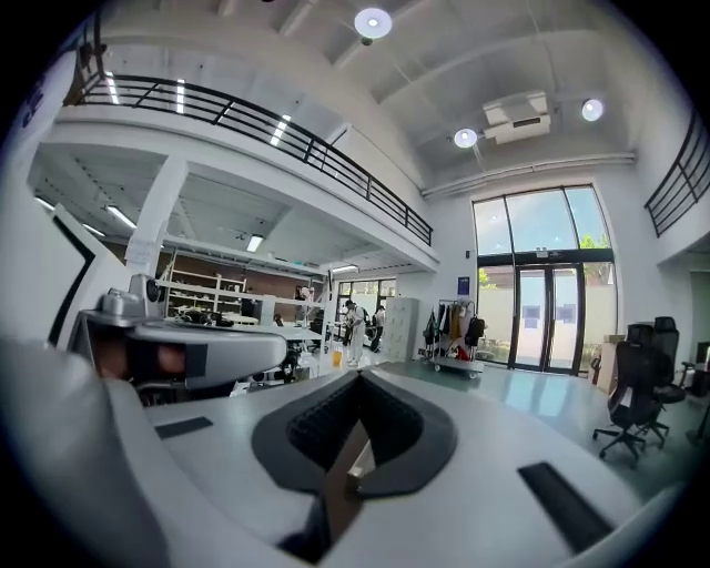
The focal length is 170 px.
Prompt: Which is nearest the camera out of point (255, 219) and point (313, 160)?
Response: Point (313, 160).

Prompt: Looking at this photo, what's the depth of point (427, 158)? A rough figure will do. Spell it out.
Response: Four hundred twenty-nine centimetres.

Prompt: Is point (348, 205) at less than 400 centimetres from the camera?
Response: Yes.

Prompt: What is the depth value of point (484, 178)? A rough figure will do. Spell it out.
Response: Three hundred forty-two centimetres.

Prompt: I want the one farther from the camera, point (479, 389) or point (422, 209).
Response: Point (422, 209).

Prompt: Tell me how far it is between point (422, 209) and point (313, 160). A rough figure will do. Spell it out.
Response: Three hundred sixty centimetres.

